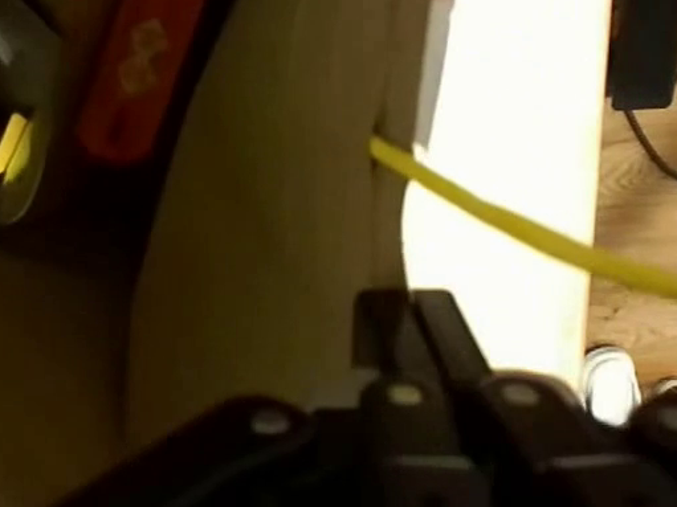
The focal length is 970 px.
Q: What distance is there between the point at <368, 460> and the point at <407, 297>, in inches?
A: About 2.3 in.
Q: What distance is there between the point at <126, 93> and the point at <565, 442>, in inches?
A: About 9.4 in.
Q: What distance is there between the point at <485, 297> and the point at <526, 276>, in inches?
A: About 1.1 in.
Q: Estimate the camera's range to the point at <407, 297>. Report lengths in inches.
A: About 6.5 in.
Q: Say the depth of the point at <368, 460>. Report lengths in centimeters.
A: About 11.1 cm.
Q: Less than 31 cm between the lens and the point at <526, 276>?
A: No.
